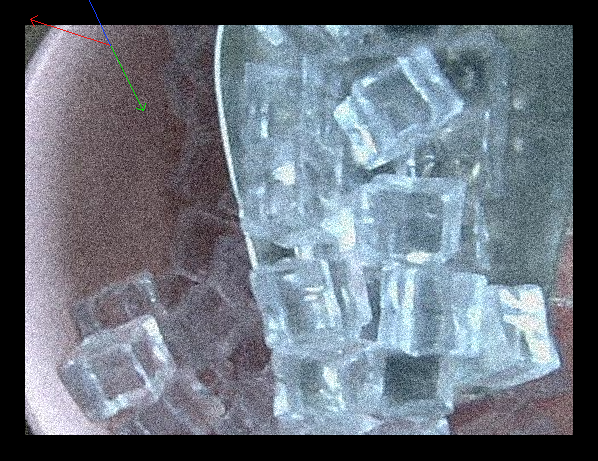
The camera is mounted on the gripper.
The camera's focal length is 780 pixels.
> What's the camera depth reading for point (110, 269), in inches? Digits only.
10.2
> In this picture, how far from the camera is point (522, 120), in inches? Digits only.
9.0
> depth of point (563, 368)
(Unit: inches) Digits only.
10.3
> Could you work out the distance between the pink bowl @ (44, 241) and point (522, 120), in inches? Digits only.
5.5
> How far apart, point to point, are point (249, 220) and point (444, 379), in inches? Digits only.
2.8
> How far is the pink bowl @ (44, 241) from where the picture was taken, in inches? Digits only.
8.6
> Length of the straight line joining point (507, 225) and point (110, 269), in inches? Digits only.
5.0
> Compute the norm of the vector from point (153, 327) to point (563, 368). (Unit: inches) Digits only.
5.3
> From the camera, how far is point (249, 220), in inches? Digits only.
8.2
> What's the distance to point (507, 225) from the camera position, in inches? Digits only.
9.0
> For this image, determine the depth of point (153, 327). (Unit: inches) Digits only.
8.9
